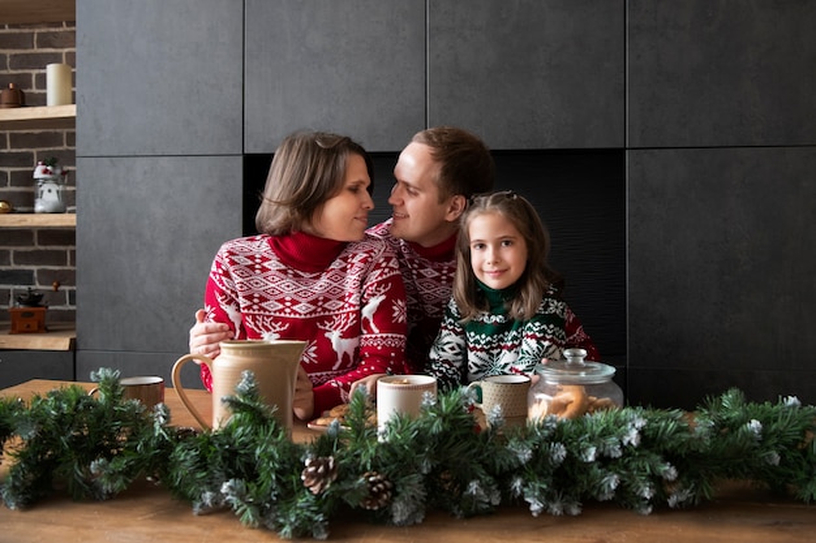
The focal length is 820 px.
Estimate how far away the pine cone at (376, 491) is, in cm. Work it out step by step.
Endpoints: (374, 471), (374, 510)
True size ≈ 4.4 cm
Size in the image = 510 - 471 = 39 px
Distance from the camera = focal length · true size / size in the image = 820 · 4.4 / 39 = 92.5 cm
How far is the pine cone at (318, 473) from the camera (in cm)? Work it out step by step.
Endpoints: (317, 457), (317, 495)
True size ≈ 4.2 cm
Size in the image = 495 - 457 = 38 px
Distance from the camera = focal length · true size / size in the image = 820 · 4.2 / 38 = 90.6 cm
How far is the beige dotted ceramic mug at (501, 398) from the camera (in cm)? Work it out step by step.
Endpoints: (470, 385), (531, 385)
True size ≈ 9.1 cm
Size in the image = 531 - 470 = 61 px
Distance from the camera = focal length · true size / size in the image = 820 · 9.1 / 61 = 122.3 cm
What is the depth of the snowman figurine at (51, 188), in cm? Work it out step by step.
Endpoints: (50, 157), (49, 213)
True size ≈ 23.4 cm
Size in the image = √((50 - 49)² + (213 - 157)²) = 56 px
Distance from the camera = focal length · true size / size in the image = 820 · 23.4 / 56 = 342.6 cm
